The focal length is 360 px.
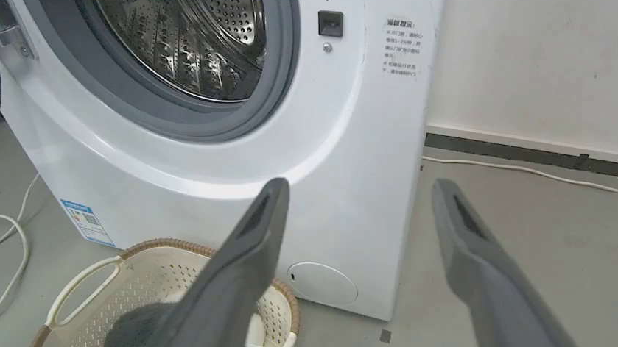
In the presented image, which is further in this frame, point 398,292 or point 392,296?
point 398,292

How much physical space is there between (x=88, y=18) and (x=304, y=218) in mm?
393

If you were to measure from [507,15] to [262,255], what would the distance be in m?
0.837

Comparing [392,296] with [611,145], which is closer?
[392,296]

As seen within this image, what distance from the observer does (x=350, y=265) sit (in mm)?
508

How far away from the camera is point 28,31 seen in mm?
475

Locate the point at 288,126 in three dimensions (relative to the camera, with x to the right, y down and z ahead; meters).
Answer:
(-0.023, -0.054, 0.416)

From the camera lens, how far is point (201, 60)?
561 millimetres

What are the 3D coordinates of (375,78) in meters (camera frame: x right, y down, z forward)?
(0.059, -0.086, 0.319)

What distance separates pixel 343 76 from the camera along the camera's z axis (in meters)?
0.348

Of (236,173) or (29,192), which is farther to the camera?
(29,192)

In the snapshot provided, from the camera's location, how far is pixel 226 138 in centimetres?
46.3

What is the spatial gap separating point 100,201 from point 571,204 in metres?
0.958

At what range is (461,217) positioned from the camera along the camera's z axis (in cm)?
8.9

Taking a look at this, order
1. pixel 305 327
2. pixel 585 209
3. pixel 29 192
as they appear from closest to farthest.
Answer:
pixel 305 327 → pixel 585 209 → pixel 29 192

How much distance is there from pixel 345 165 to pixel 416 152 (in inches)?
3.16

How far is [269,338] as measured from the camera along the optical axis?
54.3 centimetres

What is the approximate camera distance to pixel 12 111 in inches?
22.06

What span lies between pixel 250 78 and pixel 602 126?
79.6 centimetres

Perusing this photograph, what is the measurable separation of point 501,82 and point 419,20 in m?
0.640

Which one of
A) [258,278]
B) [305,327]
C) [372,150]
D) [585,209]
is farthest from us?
[585,209]

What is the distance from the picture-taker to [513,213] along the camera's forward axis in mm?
761

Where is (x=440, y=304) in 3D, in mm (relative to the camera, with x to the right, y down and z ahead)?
(233, 234, 619)
